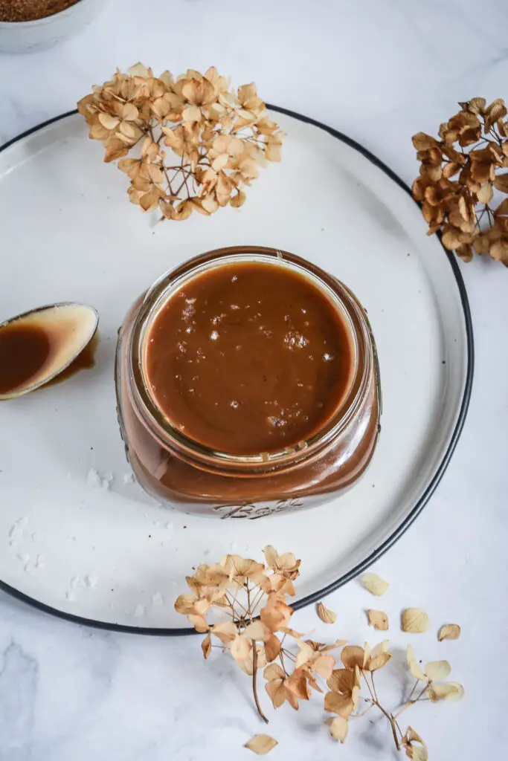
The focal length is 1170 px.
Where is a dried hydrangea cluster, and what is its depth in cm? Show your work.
Location: (189, 134)
Edge pixels: (77, 107), (277, 160)
Size in the image = √((277 - 77)² + (160 - 107)²) = 207 px
Real size ≈ 7.0 cm
Distance from the camera = focal length × real size / size in the image = 1170 × 7.0 / 207 = 39.6 cm
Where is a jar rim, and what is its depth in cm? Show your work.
Location: (262, 457)
Edge pixels: (128, 354), (370, 361)
Size in the image = √((370 - 128)² + (361 - 354)²) = 242 px
Real size ≈ 7.3 cm
Distance from the camera = focal length × real size / size in the image = 1170 × 7.3 / 242 = 35.3 cm
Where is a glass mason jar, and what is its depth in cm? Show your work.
Location: (224, 470)
Edge pixels: (120, 408), (378, 423)
Size in the image = √((378 - 120)² + (423 - 408)²) = 258 px
Real size ≈ 7.9 cm
Distance from the camera = focal length × real size / size in the image = 1170 × 7.9 / 258 = 35.8 cm
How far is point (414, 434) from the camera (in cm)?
40.2
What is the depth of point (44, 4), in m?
0.413
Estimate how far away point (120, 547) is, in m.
0.392
